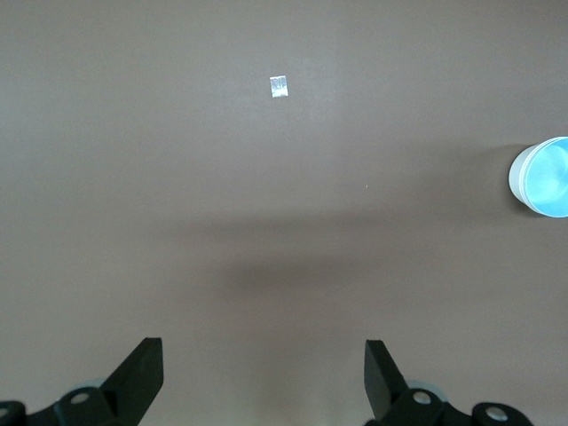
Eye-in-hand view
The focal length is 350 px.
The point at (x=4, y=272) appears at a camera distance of 59 centimetres.
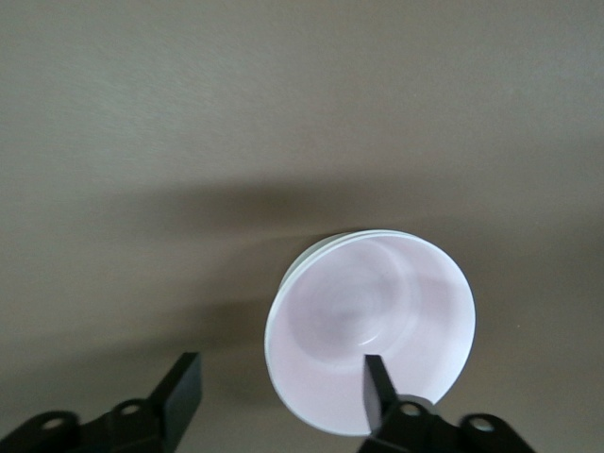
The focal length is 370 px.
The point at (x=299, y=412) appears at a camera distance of 21 centimetres.
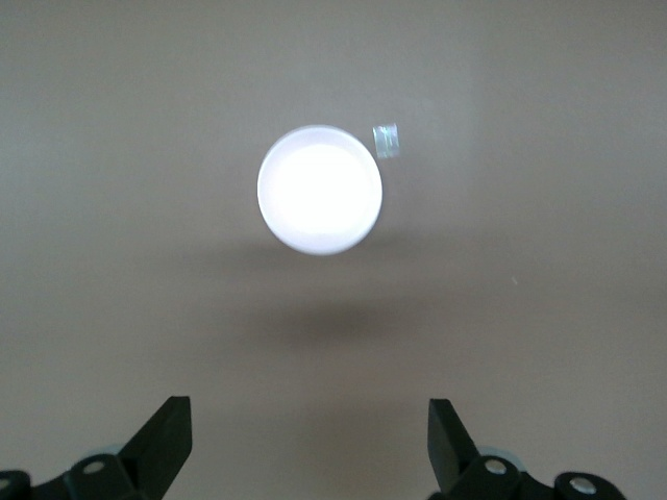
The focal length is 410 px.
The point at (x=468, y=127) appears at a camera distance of 42 centimetres.
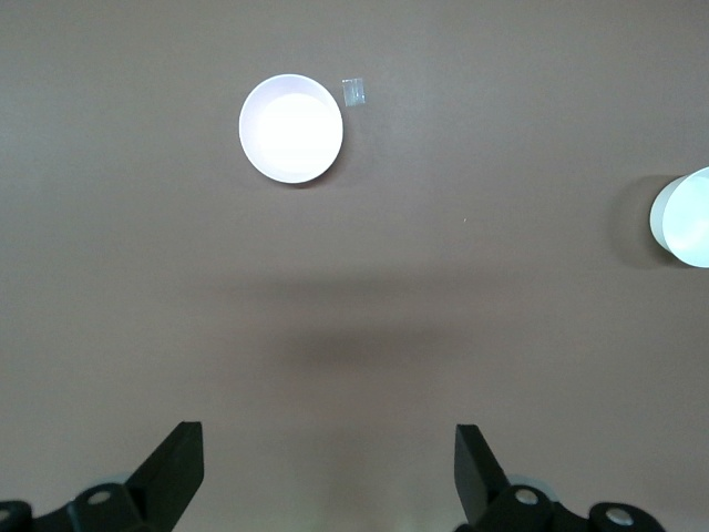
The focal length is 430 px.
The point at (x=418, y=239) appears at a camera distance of 55 centimetres.
